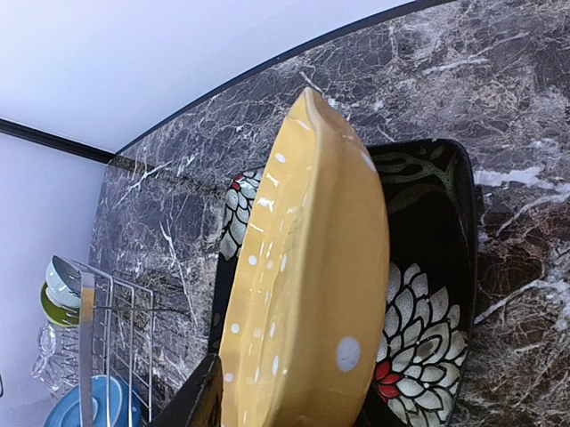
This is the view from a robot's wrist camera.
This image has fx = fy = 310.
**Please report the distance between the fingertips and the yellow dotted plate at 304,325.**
Around 0.045 meters to the yellow dotted plate at 304,325.

